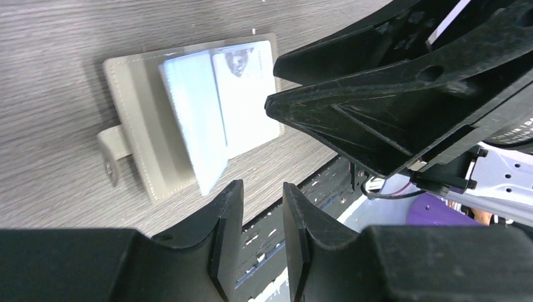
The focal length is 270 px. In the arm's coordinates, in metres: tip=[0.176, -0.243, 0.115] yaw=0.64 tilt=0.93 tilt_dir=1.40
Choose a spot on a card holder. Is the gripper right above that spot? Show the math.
Card holder: at (147, 138)
Where the gripper would land: (198, 158)
Error right in the picture ~ -0.021 m
Error up in the picture ~ 0.013 m
Picture right, in the arm's axes = (cos(yaw), sin(yaw)) = (cos(0.64), sin(0.64)) = (0.802, 0.597)
Picture up, in the arm's axes = (-sin(yaw), cos(yaw)) = (-0.597, 0.802)
Move = error right * picture right + error up * picture up = -0.021 * (0.802, 0.597) + 0.013 * (-0.597, 0.802) = (-0.025, -0.002) m
New position = tip + move = (0.176, -0.243) + (-0.025, -0.002) = (0.151, -0.245) m
Distance to move = sqrt((-0.025)**2 + (-0.002)**2) = 0.025 m
Lined up (within 0.02 m)? 0.025 >= 0.02, so no
